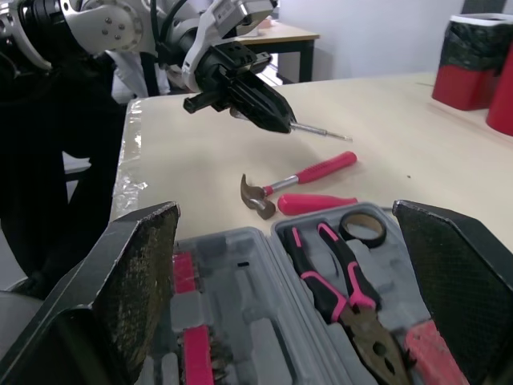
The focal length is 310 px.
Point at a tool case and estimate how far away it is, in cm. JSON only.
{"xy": [252, 300], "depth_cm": 24.5}
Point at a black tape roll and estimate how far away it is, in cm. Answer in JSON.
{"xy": [358, 218], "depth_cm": 30.9}
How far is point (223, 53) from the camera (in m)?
0.280
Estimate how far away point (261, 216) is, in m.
0.338
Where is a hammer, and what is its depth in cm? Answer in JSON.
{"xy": [253, 196], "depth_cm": 35.9}
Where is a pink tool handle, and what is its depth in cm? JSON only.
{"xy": [291, 204], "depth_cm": 33.3}
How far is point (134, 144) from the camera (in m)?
0.504
